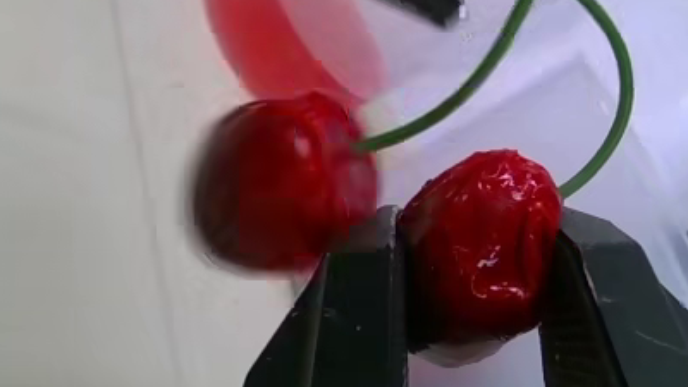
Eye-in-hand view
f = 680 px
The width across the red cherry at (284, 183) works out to 3 centimetres.
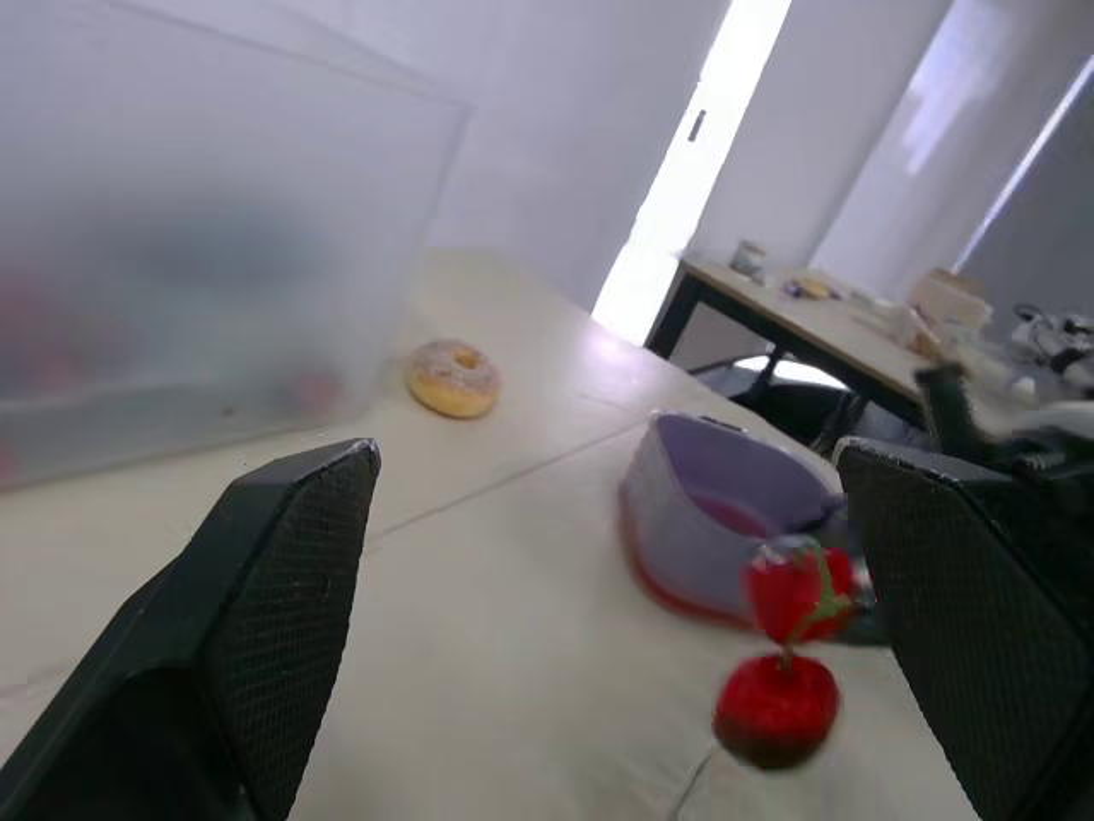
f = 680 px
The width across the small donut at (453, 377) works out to 8 centimetres.
